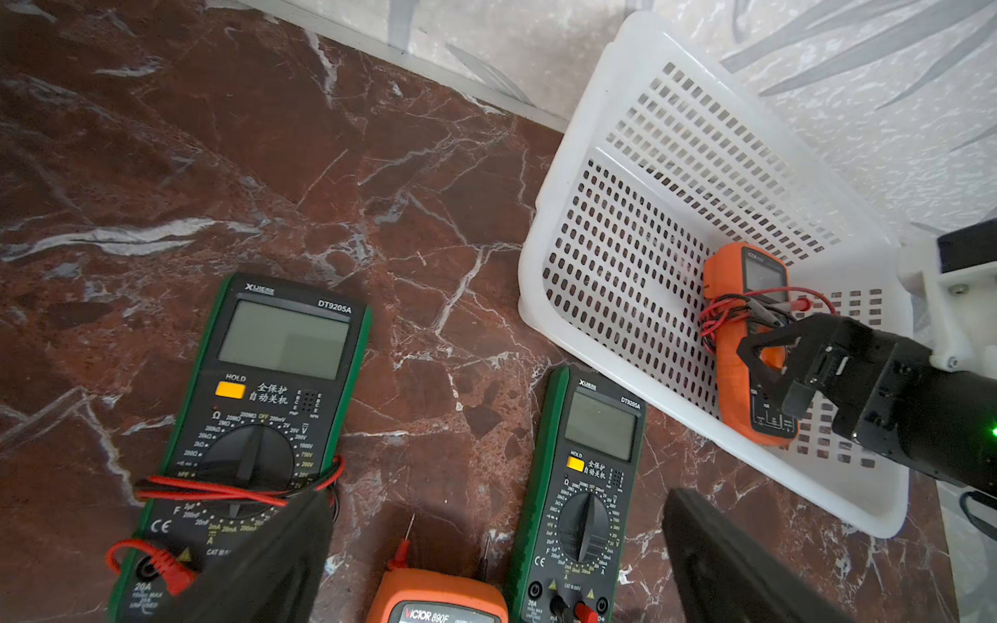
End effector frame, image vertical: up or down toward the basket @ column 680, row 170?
up

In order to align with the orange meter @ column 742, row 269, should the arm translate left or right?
right

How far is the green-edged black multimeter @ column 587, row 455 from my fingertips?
19.1 centimeters

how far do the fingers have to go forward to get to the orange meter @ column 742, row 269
25.2 centimeters

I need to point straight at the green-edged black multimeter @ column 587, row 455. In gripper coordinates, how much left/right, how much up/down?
6.9 centimeters right, then 12.5 centimeters down

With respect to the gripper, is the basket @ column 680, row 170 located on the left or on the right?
right

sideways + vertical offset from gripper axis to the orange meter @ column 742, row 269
23.6 centimeters right, then 3.1 centimeters down

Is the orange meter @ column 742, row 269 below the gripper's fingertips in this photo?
no

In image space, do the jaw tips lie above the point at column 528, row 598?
yes

